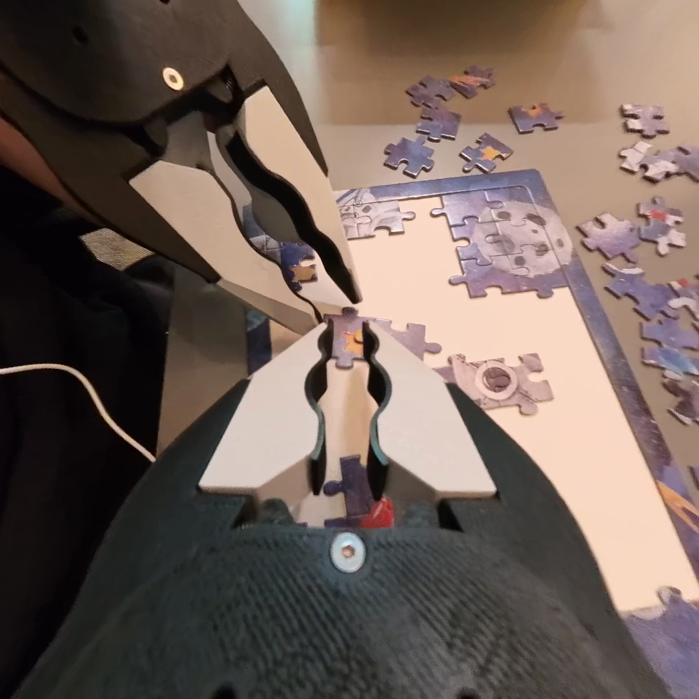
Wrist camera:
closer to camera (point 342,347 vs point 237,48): point 237,48
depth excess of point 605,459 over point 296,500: 8.0cm
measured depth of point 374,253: 19.6cm
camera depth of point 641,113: 23.2cm
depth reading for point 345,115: 23.8cm
